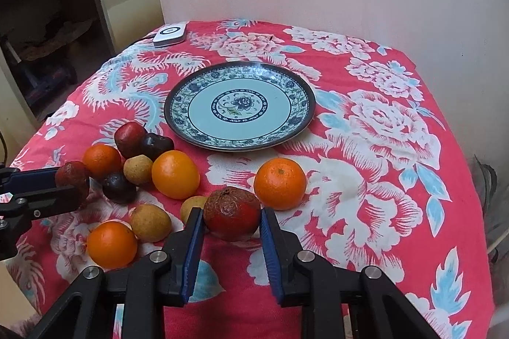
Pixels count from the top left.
From where the picture was taken, the patterned plate at (233, 105) is about twenty-two centimetres away.
From where the picture was taken, the orange at (174, 173) is about fifteen centimetres away.
From where the picture was taken, the tan fruit at (150, 223) is about thirteen centimetres away.
From where the picture was taken, the dark fruit at (232, 209) is about eleven centimetres away.
The true width of the dark fruit at (232, 209) is three centimetres.
